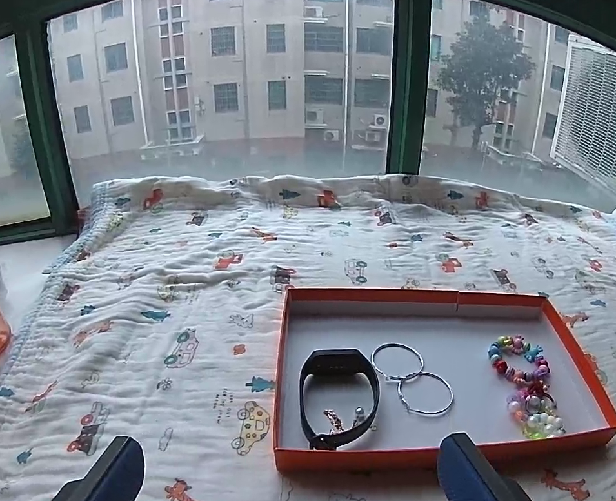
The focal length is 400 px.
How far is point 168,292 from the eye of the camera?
1.471 feet

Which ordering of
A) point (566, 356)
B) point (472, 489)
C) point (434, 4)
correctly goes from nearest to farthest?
point (472, 489) → point (566, 356) → point (434, 4)

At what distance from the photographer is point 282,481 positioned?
0.812ft

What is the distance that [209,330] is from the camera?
0.394 m

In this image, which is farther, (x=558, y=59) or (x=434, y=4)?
(x=558, y=59)

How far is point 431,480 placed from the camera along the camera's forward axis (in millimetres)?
246

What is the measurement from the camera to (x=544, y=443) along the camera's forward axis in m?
0.240

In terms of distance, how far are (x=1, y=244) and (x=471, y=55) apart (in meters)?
0.952

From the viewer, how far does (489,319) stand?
0.414 meters

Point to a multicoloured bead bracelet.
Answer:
(520, 357)

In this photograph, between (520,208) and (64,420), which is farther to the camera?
(520,208)

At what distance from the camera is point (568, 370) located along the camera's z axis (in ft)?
1.114

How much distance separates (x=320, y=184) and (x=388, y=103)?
0.603ft

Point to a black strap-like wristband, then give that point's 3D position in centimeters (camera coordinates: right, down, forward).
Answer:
[338,395], at (2.7, 12.2, 32.0)

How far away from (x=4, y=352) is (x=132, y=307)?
0.600 feet

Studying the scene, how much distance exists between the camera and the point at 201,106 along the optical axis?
617mm

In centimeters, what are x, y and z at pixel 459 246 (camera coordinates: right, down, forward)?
(22.1, -1.1, 55.4)

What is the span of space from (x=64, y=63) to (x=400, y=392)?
2.341 feet

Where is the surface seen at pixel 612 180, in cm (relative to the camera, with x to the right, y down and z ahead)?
(68.4, -19.8, 69.9)
